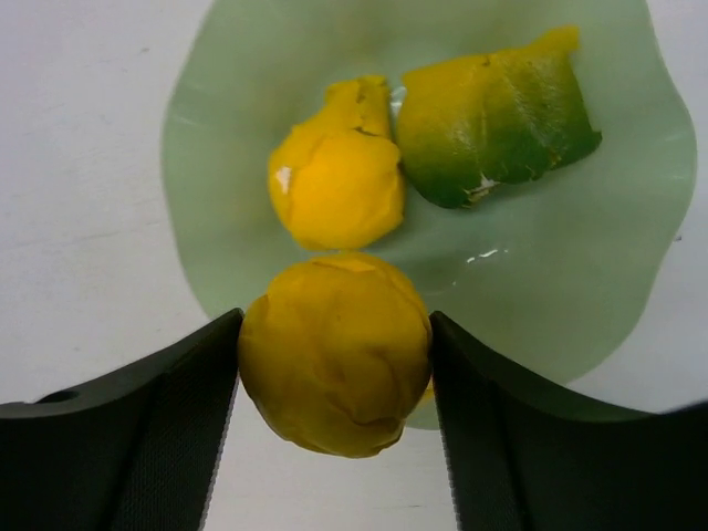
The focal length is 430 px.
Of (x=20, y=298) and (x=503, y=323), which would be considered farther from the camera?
(x=20, y=298)

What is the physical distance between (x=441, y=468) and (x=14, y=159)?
1.162 ft

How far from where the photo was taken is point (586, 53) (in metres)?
0.164

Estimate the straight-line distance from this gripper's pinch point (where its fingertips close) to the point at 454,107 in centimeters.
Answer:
9.5

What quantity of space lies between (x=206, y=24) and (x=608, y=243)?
0.193 m

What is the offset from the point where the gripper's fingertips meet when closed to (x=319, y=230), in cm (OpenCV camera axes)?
(-1.0, -3.6, 5.3)

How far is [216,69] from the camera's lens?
19.2cm

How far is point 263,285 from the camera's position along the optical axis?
0.234 meters

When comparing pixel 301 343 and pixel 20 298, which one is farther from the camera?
pixel 20 298

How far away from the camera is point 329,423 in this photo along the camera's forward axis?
0.369 feet

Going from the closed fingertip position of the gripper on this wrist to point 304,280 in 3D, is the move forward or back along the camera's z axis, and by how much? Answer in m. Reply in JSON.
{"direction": "back", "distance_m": 0.026}

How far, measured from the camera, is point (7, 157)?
0.961ft

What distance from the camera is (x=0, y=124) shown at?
0.287 meters

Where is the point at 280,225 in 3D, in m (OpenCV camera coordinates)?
(-0.042, -0.027, 0.248)

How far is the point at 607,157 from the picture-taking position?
0.178m

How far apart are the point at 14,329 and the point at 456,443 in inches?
14.34

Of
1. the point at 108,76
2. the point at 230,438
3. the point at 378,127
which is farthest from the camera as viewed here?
the point at 230,438

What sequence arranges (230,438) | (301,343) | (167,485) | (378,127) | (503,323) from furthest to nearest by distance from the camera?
(230,438), (503,323), (378,127), (301,343), (167,485)

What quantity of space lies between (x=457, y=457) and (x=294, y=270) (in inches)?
2.65

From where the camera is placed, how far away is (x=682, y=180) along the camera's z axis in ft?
0.532

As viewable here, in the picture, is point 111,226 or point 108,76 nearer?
point 108,76

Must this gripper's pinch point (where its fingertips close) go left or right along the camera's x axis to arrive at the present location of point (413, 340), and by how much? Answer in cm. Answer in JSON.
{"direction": "right", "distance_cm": 2.3}

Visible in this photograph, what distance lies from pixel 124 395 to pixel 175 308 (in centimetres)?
23.0

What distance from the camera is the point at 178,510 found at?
9.6cm

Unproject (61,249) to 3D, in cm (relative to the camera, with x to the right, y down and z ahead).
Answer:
(-20.7, -1.6, 30.3)

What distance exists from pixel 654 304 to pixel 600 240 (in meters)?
0.076

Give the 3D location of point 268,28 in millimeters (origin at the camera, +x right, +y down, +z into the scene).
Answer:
(-38, -107, 189)
